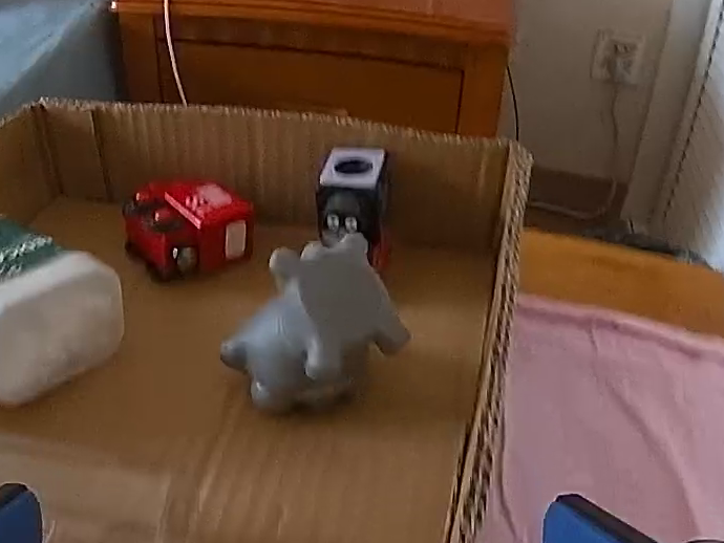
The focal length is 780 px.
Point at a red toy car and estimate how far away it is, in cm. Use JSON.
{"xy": [184, 227], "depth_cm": 34.2}
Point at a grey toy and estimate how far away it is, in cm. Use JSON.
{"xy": [306, 341], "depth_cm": 25.3}
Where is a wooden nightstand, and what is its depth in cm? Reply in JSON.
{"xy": [306, 29], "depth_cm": 83.9}
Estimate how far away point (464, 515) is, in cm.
18.8
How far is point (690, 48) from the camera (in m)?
1.072
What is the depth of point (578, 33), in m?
1.139
